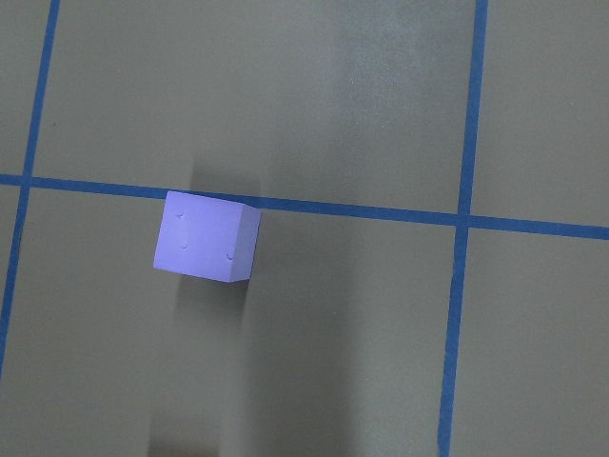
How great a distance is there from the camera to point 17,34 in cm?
43.3

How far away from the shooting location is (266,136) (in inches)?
15.50

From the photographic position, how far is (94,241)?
406 mm

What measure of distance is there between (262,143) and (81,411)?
292 mm

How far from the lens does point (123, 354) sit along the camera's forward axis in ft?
1.29

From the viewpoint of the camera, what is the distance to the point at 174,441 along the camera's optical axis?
383 millimetres

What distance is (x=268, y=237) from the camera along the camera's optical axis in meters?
0.39

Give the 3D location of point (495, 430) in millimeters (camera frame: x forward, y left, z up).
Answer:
(352, -153, -164)

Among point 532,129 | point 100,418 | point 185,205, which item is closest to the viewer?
point 185,205

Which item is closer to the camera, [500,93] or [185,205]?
[185,205]

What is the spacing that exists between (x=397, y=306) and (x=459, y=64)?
0.703 ft

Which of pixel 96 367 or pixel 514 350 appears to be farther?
pixel 96 367

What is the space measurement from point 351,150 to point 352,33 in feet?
0.35

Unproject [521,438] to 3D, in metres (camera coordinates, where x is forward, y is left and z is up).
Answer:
(0.350, -0.174, -0.169)

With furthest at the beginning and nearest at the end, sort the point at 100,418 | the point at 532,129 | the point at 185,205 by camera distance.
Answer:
the point at 100,418, the point at 532,129, the point at 185,205

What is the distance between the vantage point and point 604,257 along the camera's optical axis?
13.87 inches

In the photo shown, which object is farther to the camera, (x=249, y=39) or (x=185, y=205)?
(x=249, y=39)

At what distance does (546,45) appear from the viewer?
37.1cm

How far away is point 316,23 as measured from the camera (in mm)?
396

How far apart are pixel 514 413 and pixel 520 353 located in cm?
4.8

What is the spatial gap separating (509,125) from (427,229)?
112 mm

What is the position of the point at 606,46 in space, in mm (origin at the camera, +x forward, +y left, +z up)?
(365, -252, 151)

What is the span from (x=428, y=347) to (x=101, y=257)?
0.30m
